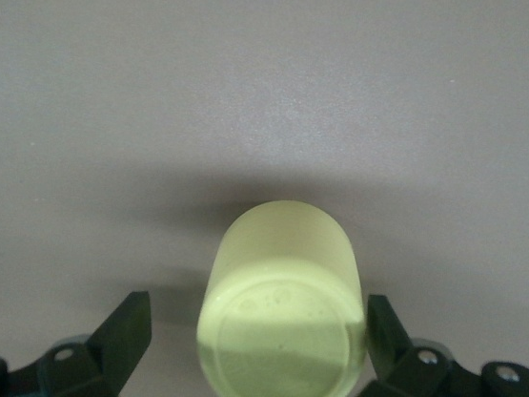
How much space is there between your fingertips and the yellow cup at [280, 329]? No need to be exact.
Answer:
Approximately 5 centimeters.
